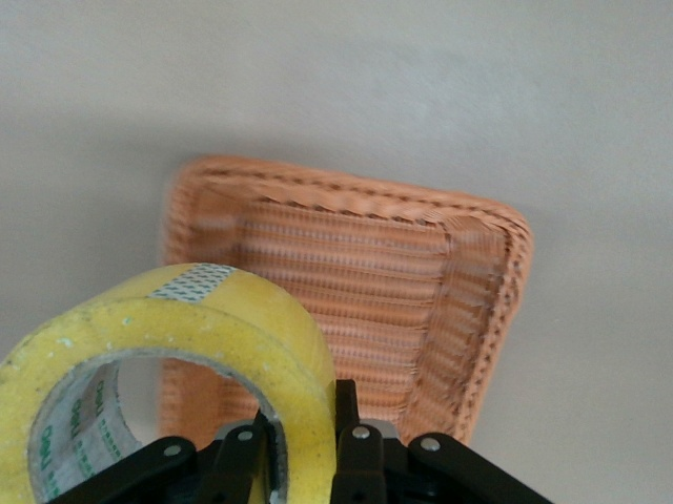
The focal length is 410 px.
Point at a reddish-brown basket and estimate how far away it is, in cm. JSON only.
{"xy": [407, 273], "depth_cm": 33.3}
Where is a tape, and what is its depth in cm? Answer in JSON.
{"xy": [216, 315], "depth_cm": 11.1}
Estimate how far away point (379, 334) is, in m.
0.350
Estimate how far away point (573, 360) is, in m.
0.366
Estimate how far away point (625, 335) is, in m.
0.359
